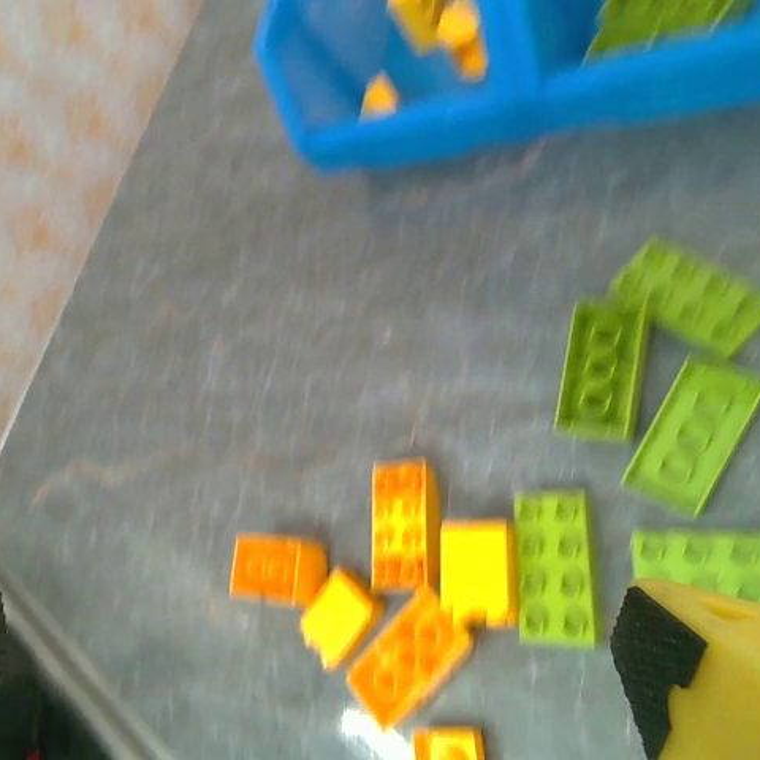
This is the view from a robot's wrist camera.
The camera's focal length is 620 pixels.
Query: A mislabeled point sits on the lime green brick @ (605,355) although it was supposed to mark the orange brick @ (277,569). Is the mistake an offset to the left or right?
Result: right
Query: Shifting the orange brick @ (277,569) which way, left or right in the camera view, would widen the horizontal gap between it and the lime green brick @ (605,355)?
Result: left
